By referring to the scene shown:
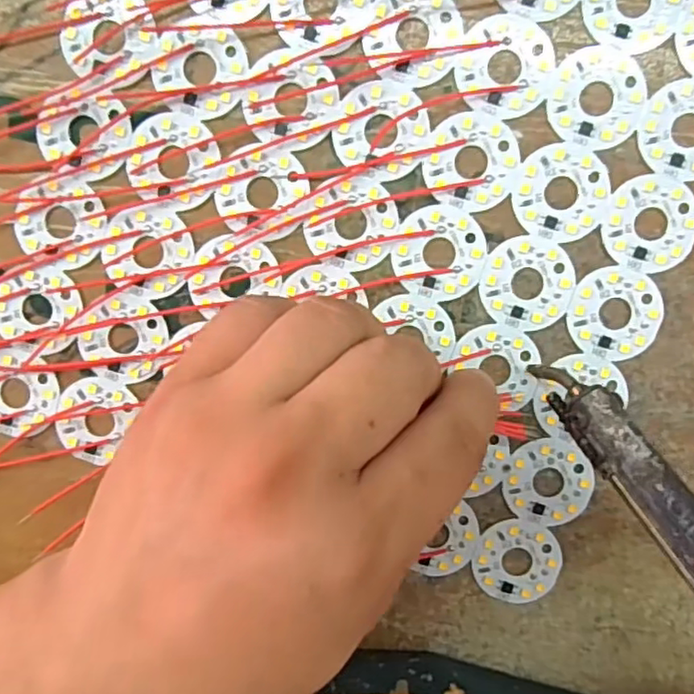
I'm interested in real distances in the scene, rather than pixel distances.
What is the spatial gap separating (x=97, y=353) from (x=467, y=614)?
6.26 inches

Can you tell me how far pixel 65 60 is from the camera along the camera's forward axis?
0.689 ft

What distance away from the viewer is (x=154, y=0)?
20.5cm

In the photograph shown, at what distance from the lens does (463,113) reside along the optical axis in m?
0.202

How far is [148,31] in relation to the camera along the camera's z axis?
0.206m

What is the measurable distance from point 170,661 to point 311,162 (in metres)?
0.149

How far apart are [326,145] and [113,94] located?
7.1cm

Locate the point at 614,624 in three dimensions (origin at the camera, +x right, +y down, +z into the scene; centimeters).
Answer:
(9.5, 9.8, 22.4)

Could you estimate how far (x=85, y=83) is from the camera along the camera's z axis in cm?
21.0

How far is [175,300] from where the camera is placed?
0.218 m

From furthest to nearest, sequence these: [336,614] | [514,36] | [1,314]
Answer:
1. [1,314]
2. [514,36]
3. [336,614]

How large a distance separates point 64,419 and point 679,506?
19.5cm

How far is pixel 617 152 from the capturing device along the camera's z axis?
0.659ft

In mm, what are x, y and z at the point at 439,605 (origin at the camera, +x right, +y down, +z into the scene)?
(34, 93, 227)

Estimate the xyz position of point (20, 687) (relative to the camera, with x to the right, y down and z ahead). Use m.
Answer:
(-0.078, 0.081, 0.156)

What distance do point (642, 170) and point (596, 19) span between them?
1.91 inches

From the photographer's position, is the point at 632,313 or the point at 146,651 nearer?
the point at 146,651

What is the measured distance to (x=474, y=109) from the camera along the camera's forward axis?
20.2 centimetres

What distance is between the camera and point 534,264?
0.208 metres

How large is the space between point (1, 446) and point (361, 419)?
0.150m

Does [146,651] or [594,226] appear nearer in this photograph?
[146,651]

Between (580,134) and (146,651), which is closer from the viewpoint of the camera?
(146,651)

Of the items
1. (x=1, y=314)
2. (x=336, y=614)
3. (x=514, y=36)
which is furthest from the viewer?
(x=1, y=314)
